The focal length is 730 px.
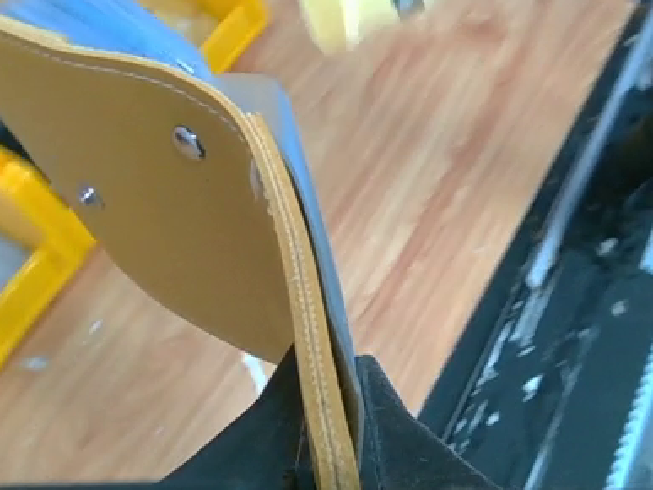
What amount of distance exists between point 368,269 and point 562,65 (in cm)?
30.0

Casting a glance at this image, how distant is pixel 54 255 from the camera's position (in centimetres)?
44.0

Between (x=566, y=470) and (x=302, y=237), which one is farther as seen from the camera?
(x=566, y=470)

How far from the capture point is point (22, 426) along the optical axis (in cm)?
43.4

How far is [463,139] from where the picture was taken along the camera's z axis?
0.61 meters

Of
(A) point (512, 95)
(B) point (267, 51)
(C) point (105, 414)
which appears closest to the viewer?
(C) point (105, 414)

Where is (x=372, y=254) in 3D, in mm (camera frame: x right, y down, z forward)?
(34, 7, 543)

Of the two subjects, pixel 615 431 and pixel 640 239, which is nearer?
pixel 615 431

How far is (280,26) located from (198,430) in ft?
1.11

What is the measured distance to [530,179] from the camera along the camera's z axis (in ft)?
2.00

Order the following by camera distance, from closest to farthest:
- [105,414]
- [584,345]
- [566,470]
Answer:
[105,414], [566,470], [584,345]

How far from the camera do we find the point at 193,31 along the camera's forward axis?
573mm

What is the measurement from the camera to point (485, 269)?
56.2 centimetres

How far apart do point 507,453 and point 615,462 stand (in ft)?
0.28

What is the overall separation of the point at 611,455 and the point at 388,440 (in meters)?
0.49

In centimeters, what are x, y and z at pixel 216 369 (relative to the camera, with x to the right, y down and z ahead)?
(-7.2, 8.2, 47.8)

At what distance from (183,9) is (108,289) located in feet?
0.78

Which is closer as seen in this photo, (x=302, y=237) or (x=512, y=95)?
(x=302, y=237)

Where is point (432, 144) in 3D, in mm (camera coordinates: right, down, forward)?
(88, -82, 601)

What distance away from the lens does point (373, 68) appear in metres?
0.62

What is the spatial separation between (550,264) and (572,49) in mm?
234

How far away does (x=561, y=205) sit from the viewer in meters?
0.61

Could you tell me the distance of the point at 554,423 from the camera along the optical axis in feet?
1.70
